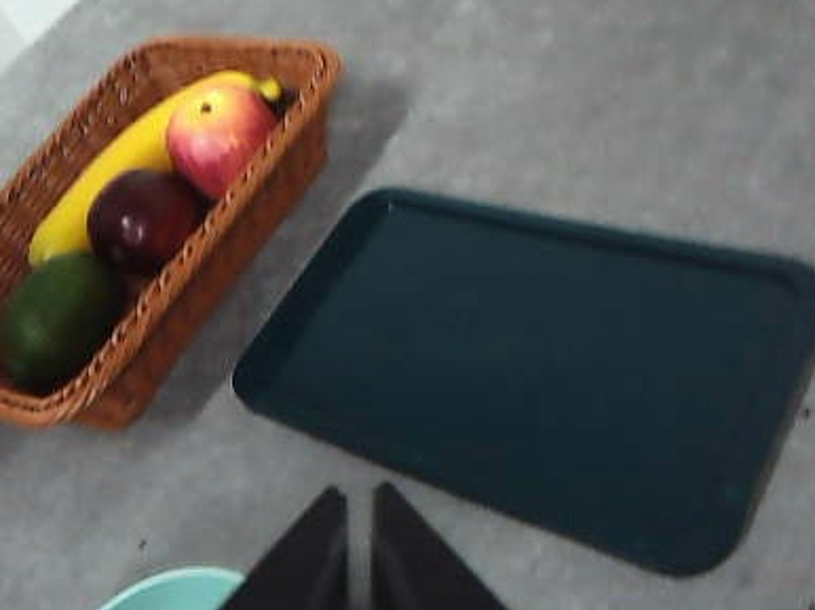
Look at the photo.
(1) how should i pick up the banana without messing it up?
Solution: grip it gently around the middle
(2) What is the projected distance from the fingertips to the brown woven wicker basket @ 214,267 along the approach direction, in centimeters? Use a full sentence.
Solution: Moving straight along its axis, the tool tip reaches the level of the brown woven wicker basket @ 214,267 after 40.6 centimetres.
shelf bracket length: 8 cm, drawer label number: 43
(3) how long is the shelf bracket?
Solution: the shelf bracket is 8 cm long.
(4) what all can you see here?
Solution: there's a wicker basket with a banana, a pinkish-red fruit, a dark purple fruit and a dark green fruit, plus a dark teal tray, part of a light teal round thing and the black gripper tips.
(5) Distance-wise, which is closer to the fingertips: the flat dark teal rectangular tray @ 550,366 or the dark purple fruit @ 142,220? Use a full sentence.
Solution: Comparing distances from the fingertips to the flat dark teal rectangular tray @ 550,366 and to the dark purple fruit @ 142,220, the shorter one belongs to the flat dark teal rectangular tray.
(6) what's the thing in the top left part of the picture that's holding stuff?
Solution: it's a brown woven basket.
